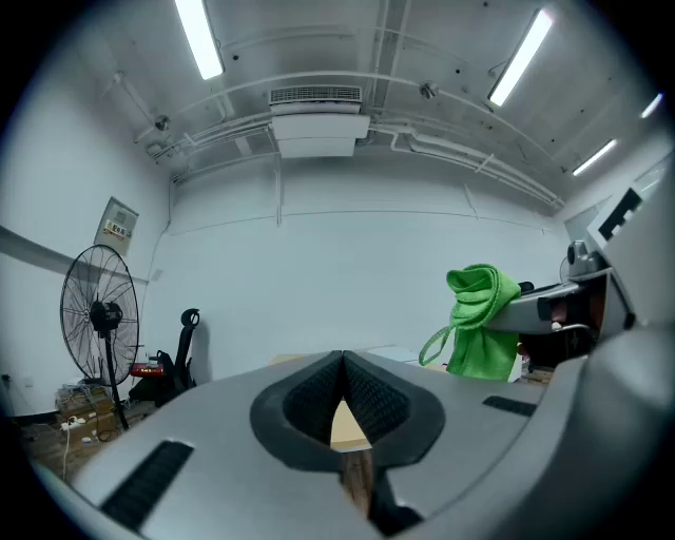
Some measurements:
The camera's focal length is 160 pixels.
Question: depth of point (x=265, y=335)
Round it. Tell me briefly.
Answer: 1.4 m.

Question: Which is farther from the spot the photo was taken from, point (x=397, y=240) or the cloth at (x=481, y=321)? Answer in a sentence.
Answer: My answer is point (x=397, y=240).

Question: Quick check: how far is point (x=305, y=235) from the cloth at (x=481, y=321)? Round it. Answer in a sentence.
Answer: My estimate is 1.6 m.

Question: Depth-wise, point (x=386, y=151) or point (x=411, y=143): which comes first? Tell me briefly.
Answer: Point (x=411, y=143).

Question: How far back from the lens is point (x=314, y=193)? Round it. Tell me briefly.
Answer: Estimated at 1.8 m.

